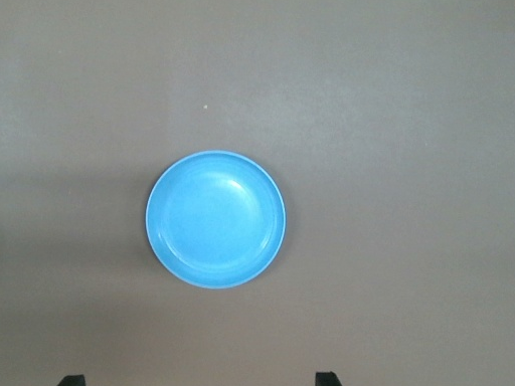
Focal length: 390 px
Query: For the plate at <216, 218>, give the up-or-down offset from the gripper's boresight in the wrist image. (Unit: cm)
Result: To bring the jaws onto the plate vertically in the wrist view, the gripper should travel 4.1 centimetres up.
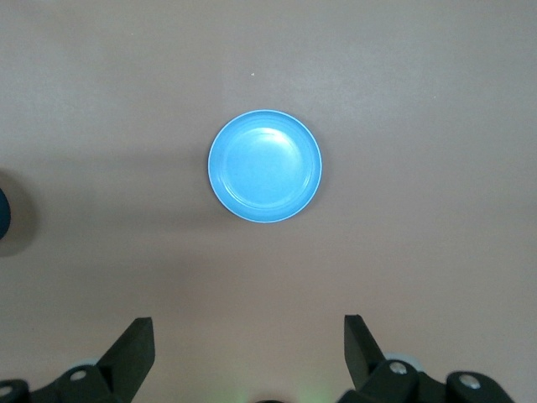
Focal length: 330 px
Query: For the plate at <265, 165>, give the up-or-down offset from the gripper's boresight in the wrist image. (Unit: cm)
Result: To bring the jaws onto the plate at <265, 165> vertically in the wrist view, the gripper should travel 7.7 centimetres up.
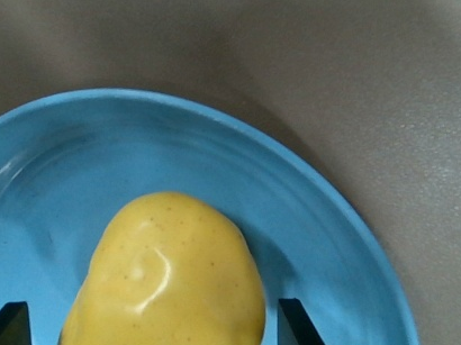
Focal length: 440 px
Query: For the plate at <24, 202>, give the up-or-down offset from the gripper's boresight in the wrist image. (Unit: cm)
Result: To bring the jaws onto the plate vertically in the wrist view, the gripper should travel 3.9 centimetres up.
